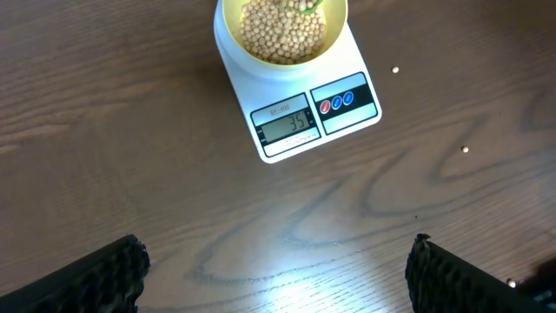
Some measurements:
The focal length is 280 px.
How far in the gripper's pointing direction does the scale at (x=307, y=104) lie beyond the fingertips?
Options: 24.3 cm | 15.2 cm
24.3 cm
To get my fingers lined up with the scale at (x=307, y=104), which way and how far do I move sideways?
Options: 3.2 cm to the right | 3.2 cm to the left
3.2 cm to the right
